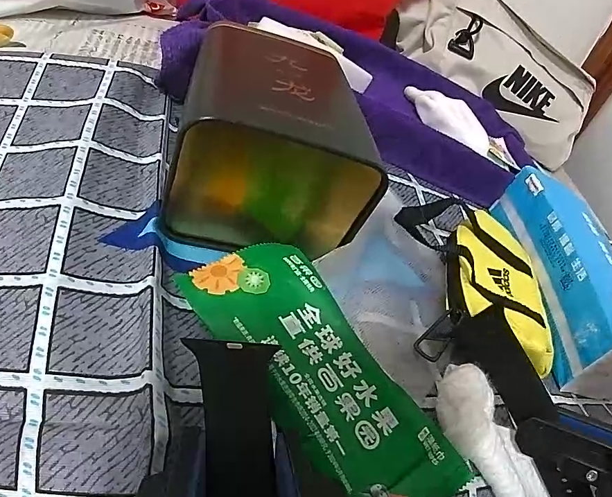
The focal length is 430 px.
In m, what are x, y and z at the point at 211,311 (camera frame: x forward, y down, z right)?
(0.148, 0.022, -0.033)

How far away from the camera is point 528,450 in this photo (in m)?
0.146

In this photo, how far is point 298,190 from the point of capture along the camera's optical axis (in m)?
0.164

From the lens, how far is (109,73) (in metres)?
0.223

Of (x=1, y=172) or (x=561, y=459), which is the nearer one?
(x=561, y=459)

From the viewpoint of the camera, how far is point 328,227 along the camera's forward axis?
0.590ft

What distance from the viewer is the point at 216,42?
189 millimetres

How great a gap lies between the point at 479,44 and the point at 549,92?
12.9cm

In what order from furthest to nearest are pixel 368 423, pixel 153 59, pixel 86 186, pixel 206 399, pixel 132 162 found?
pixel 153 59 → pixel 132 162 → pixel 86 186 → pixel 368 423 → pixel 206 399

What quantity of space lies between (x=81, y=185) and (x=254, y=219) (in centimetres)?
7.7

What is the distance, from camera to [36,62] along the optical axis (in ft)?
0.666

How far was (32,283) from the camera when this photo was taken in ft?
0.421

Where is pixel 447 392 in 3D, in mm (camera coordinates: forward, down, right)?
(156, 54, 58)

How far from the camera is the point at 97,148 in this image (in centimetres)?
18.3

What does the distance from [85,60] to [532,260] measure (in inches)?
12.59

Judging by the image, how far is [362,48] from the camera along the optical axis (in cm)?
42.7

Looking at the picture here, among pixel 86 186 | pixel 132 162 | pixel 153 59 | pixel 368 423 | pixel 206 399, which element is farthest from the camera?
pixel 153 59

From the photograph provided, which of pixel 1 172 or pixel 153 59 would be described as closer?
pixel 1 172

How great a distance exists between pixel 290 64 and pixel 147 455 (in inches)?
7.00

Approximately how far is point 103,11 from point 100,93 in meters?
0.195

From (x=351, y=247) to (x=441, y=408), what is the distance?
0.089 m

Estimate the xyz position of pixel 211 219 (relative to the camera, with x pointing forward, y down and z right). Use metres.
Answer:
(0.171, -0.012, -0.038)

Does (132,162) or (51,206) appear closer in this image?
(51,206)
